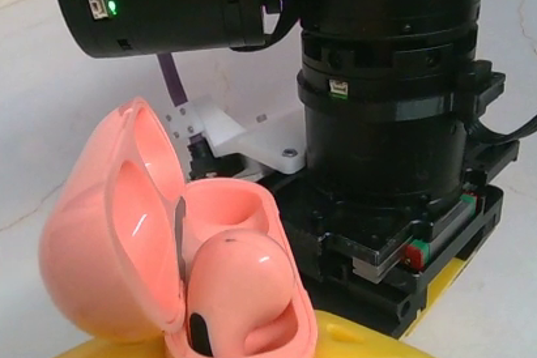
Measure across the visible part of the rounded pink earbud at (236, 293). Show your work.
True span ≈ 1.4 cm
Edge pixels: (187, 293), (292, 293)
Span in the image = 292 - 187 = 105 px
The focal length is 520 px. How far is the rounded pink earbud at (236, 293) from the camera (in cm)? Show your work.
Depth = focal length * true span / span in the image = 520 * 1.4 / 105 = 6.9 cm
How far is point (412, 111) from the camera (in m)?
0.15
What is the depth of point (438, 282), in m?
0.22
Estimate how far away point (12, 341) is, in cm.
26.0
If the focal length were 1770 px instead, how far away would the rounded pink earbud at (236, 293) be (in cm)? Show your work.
Depth = focal length * true span / span in the image = 1770 * 1.4 / 105 = 23.6 cm
